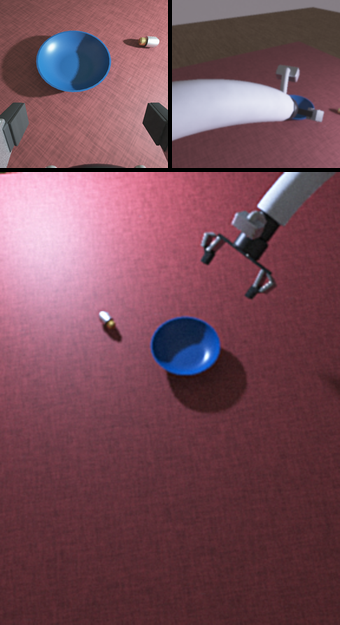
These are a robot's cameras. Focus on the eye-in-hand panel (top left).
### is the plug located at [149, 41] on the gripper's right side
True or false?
true

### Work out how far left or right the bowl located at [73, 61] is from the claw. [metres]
0.017 to the left

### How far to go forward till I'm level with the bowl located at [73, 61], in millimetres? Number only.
168

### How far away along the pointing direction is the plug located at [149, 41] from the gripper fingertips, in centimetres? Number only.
19.4

